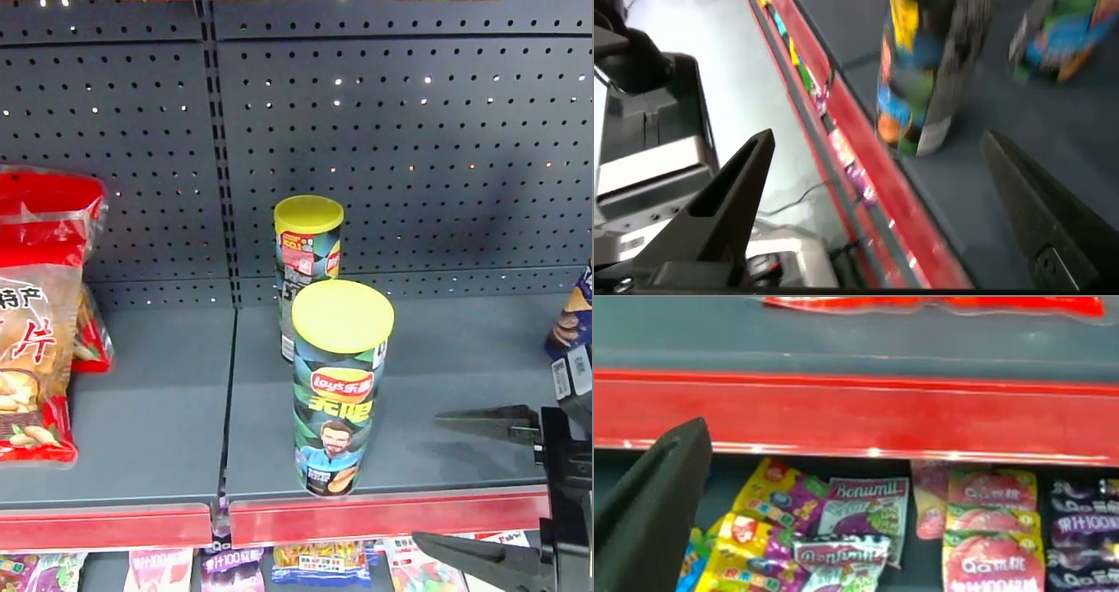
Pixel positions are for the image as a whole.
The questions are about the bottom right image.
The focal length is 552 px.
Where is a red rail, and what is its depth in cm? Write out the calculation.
Position in the image: (885, 405)
Edge pixels: (883, 456), (886, 379)
Size in pixels = √((886 − 883)² + (456 − 379)²) = 77 px
Actual size ≈ 3.7 cm
Distance = focal length × actual size / size in pixels = 552 × 3.7 / 77 = 26.5 cm
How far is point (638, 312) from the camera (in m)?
0.294
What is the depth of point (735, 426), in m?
0.272
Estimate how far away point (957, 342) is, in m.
0.273
